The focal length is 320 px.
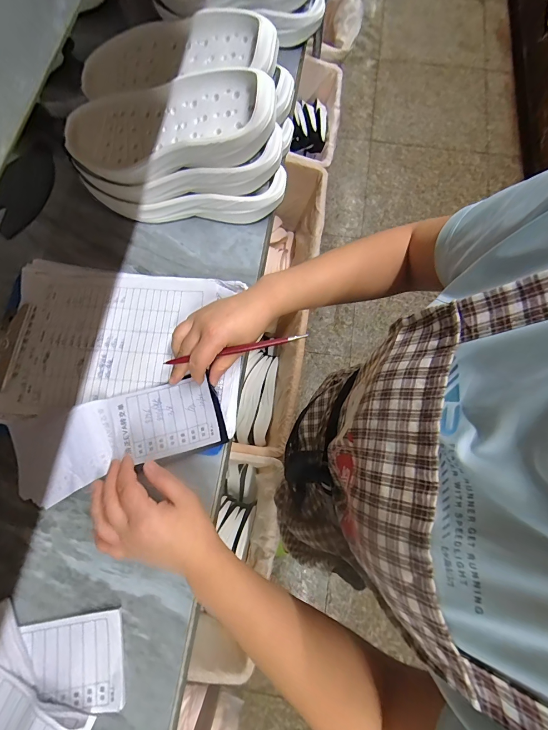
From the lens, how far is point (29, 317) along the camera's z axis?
42.5cm

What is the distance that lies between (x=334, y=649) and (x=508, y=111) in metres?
2.535

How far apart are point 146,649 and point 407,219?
1.877m

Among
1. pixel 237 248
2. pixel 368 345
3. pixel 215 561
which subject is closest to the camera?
pixel 215 561

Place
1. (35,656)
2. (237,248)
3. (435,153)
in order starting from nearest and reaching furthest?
(35,656), (237,248), (435,153)

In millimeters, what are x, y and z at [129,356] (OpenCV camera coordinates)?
(-183, -10, 412)

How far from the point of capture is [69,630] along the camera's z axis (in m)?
0.336

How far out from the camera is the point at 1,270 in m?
0.461

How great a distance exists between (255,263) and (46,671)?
1.689 ft

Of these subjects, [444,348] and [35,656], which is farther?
[35,656]

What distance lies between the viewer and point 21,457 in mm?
384

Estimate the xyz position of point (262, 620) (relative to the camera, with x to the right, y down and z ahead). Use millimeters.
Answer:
(-10, 220, 280)

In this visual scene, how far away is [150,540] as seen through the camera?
29.5 cm

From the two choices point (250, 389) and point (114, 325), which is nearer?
point (114, 325)

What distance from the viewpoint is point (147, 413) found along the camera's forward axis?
390 mm

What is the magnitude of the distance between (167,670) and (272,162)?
582mm

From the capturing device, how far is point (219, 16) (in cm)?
39.9

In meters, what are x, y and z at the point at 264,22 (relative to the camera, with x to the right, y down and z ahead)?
(-0.010, -0.389, 0.369)

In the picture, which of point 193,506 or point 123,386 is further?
point 123,386

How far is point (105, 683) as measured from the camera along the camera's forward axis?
0.324 metres

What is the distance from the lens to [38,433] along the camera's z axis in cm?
38.7

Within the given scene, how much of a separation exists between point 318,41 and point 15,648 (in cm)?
178.8

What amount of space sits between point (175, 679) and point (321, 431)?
308mm
